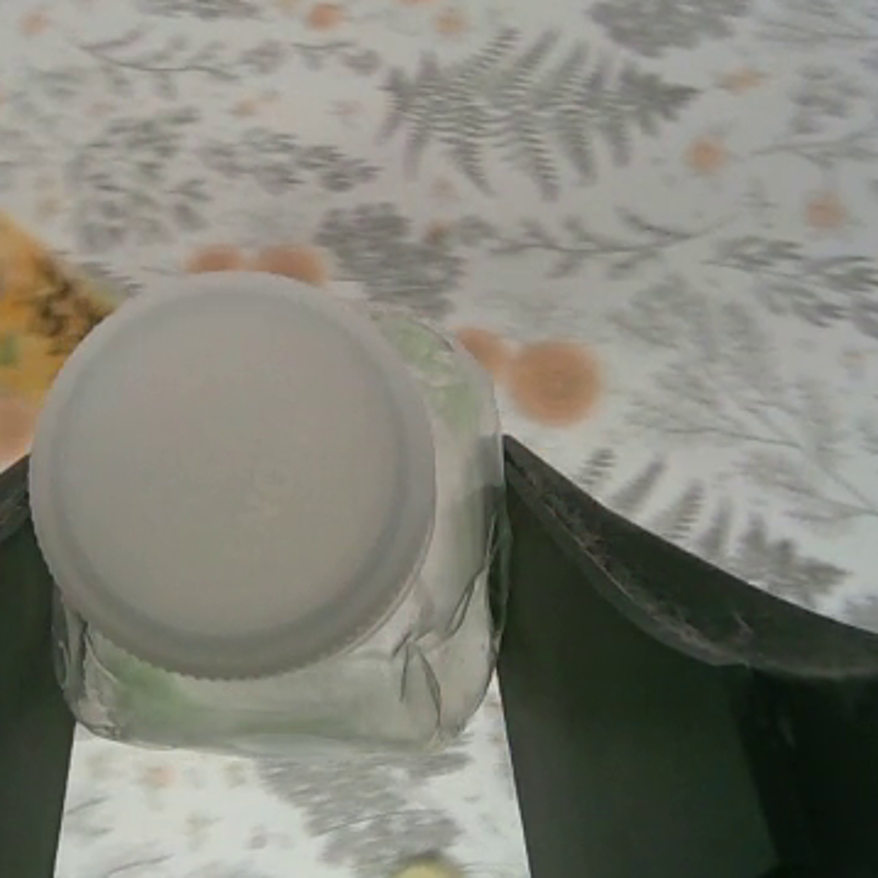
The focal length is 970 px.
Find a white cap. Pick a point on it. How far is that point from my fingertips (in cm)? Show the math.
Where the fingertips would meet: at (291, 450), depth: about 14.9 cm
White cap: at (236, 441), depth: about 11.0 cm
Forward = object depth - fingertip depth = 11.0 - 14.9 = -3.9 cm
Right of the fingertips: about -0.6 cm
Down from the fingertips: about -0.6 cm
Straight-line distance = sqrt(forward^2 + right^2 + down^2) = sqrt((-3.9)^2 + (-0.6)^2 + (-0.6)^2) = 4.0 cm
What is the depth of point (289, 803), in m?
0.413
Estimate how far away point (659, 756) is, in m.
0.071
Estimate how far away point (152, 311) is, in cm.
11.8
